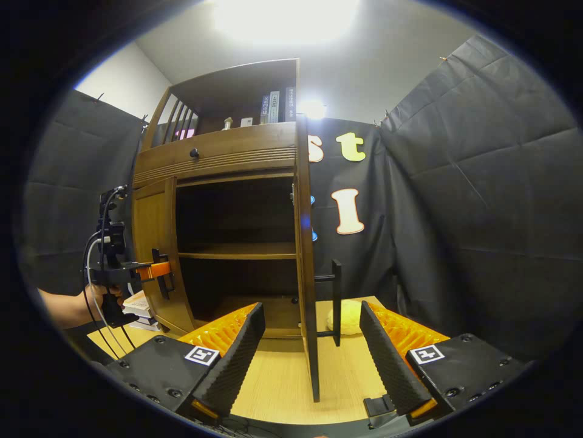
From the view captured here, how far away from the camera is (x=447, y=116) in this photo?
1.548ft

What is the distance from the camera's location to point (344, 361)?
0.426 metres

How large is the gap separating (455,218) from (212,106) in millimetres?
1194

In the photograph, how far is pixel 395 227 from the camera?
962 millimetres

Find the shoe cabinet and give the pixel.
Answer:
(220, 243)

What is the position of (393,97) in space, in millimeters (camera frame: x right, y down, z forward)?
(808, -1169, 1155)

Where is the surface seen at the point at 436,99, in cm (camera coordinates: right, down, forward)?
(59.4, -59.3, 49.9)

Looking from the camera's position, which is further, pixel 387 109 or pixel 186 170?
pixel 387 109

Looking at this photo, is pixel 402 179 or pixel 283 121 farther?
pixel 402 179

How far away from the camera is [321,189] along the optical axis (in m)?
1.199

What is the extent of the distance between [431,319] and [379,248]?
0.615 metres

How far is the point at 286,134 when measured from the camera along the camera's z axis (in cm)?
45.3

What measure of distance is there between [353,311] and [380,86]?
6.173 feet

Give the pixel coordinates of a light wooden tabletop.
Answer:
(286,377)

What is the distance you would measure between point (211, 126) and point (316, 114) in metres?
0.878

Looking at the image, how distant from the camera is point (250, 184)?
55.2 centimetres

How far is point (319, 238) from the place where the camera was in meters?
1.179

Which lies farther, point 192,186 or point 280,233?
point 280,233

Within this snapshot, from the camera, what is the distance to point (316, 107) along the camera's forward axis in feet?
4.359
